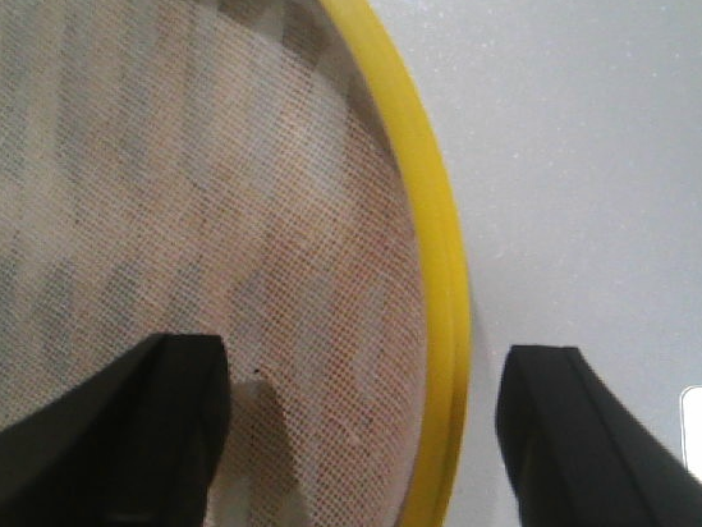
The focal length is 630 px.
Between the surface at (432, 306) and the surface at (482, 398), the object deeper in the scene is the surface at (482, 398).
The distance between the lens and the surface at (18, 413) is 15.2 cm.
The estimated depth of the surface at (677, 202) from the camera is 16.0 cm.
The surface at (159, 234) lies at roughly 15.0 cm from the camera.
